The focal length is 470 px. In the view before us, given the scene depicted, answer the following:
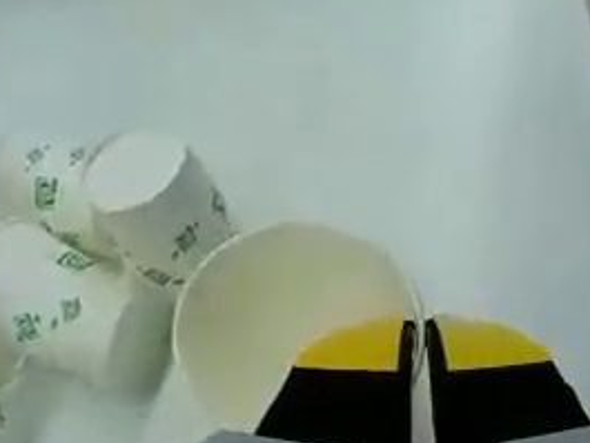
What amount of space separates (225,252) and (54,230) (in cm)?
14.0

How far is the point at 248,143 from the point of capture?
1.027 ft

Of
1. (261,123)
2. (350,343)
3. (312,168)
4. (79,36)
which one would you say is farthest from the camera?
(79,36)

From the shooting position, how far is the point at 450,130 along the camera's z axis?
0.939 feet

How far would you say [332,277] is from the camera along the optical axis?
0.501 feet

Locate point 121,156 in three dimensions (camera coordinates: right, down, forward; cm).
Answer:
(-7.9, -2.4, 20.2)

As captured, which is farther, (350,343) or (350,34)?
(350,34)

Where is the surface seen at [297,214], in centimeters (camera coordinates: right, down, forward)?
(0.1, -0.4, 27.2)

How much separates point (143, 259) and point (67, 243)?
0.066 metres

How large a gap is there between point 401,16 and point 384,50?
0.054 m

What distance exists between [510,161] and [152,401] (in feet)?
0.804

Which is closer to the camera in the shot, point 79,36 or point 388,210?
point 388,210

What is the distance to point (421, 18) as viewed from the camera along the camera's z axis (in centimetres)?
36.7

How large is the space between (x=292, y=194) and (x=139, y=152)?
0.106m

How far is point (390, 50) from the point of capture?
1.138 feet

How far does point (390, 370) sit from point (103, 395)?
0.632ft

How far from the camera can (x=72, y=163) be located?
242 millimetres

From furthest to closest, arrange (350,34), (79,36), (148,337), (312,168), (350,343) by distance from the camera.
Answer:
(79,36) > (350,34) > (312,168) > (148,337) > (350,343)

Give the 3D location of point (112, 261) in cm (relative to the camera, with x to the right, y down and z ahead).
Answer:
(-9.3, 2.5, 22.8)

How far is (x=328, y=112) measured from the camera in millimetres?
317

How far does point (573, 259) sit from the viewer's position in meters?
0.216

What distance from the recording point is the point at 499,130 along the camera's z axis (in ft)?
0.912

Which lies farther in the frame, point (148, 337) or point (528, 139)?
point (528, 139)
